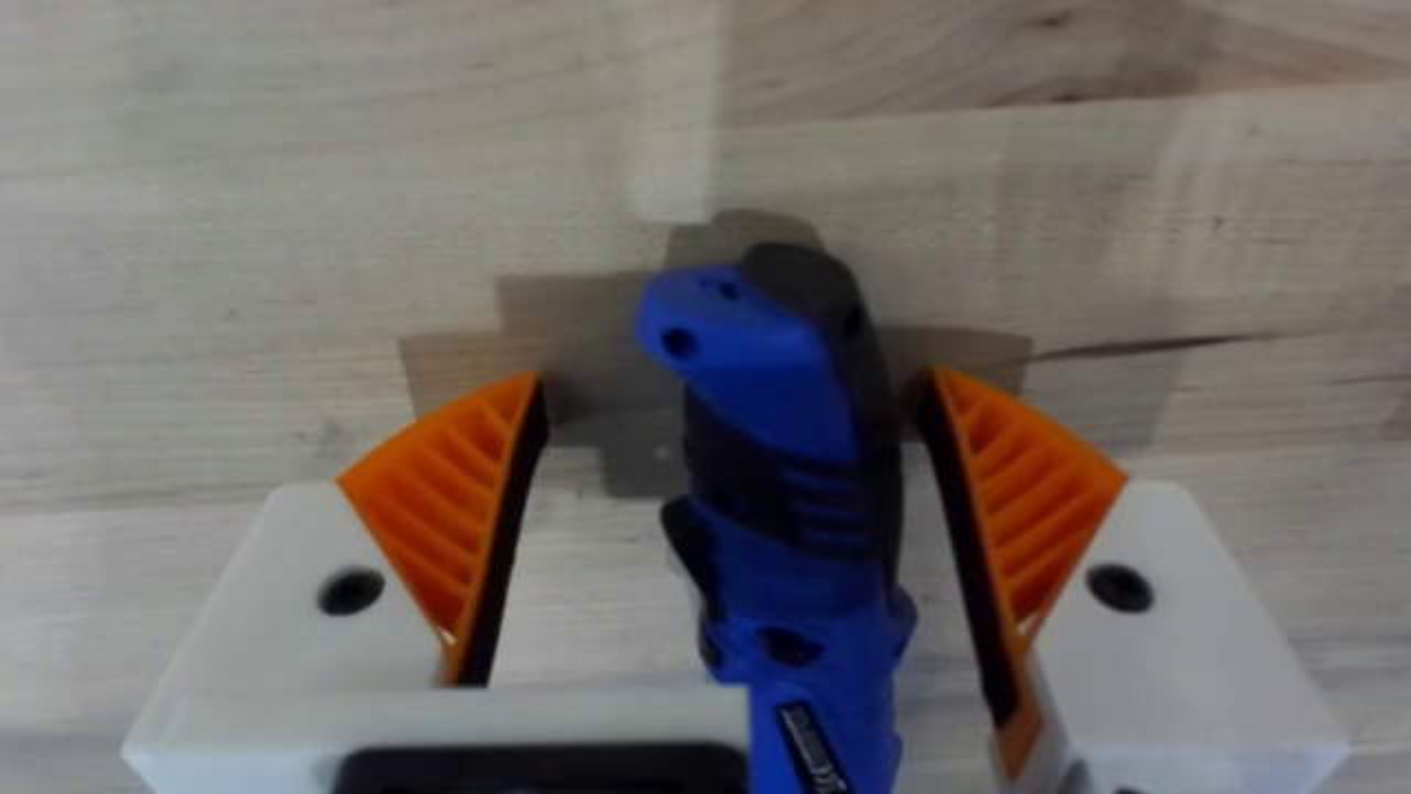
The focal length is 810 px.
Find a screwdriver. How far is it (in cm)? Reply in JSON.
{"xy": [785, 530], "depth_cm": 15.9}
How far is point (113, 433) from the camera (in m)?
0.206
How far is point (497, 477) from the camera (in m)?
0.162
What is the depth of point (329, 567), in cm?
12.7
